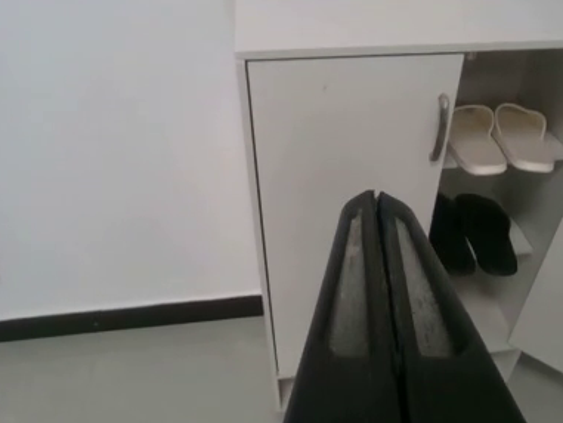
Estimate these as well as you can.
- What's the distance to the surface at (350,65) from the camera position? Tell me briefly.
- In camera coordinates, the surface at (350,65) has a depth of 0.595 m.
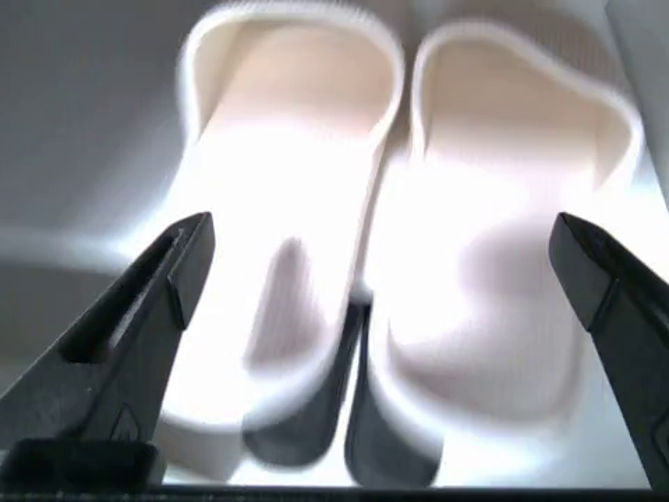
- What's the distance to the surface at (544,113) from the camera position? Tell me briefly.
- In camera coordinates, the surface at (544,113) has a depth of 0.190 m.
